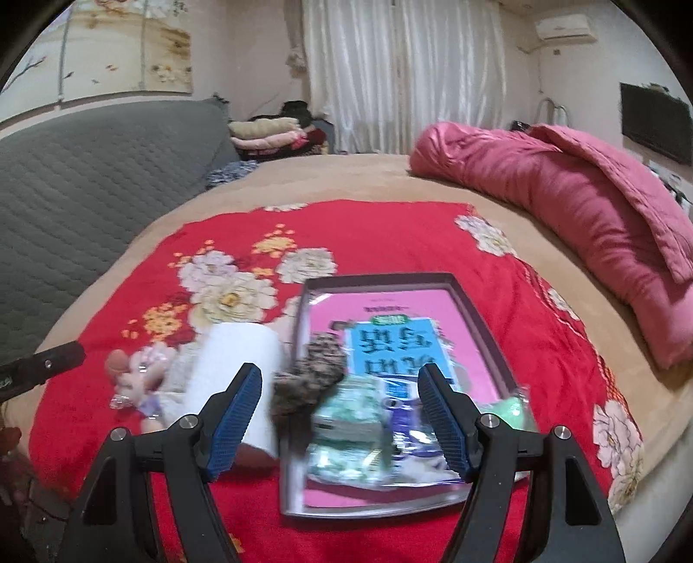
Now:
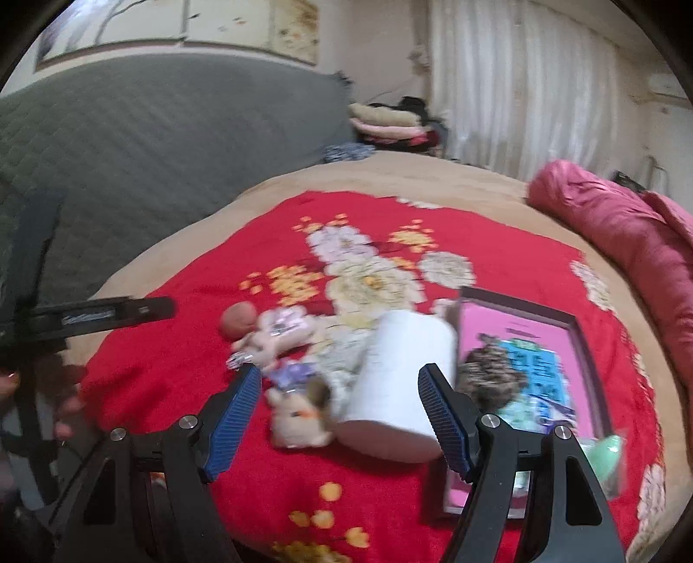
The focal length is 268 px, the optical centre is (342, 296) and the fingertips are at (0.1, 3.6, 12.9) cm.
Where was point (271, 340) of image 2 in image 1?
[138, 377]
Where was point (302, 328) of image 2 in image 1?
[162, 361]
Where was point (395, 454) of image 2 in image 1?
[236, 460]
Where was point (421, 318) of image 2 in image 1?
[238, 326]
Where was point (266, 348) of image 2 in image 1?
[135, 386]
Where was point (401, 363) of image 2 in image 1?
[214, 375]
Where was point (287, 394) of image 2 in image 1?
[148, 422]
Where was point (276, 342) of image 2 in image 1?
[142, 379]
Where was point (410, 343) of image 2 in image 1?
[225, 353]
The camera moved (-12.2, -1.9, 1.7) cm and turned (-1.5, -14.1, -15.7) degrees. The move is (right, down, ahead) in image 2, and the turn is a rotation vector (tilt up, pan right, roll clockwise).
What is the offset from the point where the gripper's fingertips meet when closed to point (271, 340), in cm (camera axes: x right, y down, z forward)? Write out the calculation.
In image 1: (138, 377)
Lens distortion: too large to triangulate
Depth by eye ≈ 28.9 cm
Right of the camera ≈ -7.9 cm
Down from the camera ≈ 4.9 cm
Offset = (right, down, depth) - fingertips = (-7.9, 4.9, 28.9) - (0.1, 3.6, 12.9) = (-8.0, 1.3, 16.0) cm
Would closing now pinch that exact spot? no
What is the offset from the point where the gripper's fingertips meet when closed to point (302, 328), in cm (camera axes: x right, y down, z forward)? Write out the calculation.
In image 1: (162, 361)
Lens distortion: too large to triangulate
Depth by eye ≈ 31.1 cm
Right of the camera = (x - centre x) × depth / focal length = (302 - 342) × 31.1 / 268 = -4.6 cm
Down from the camera = (y - centre y) × depth / focal length = (328 - 296) × 31.1 / 268 = 3.7 cm
Offset = (right, down, depth) - fingertips = (-4.6, 3.7, 31.1) - (0.1, 3.6, 12.9) = (-4.7, 0.1, 18.2) cm
Would closing now pinch that exact spot? no
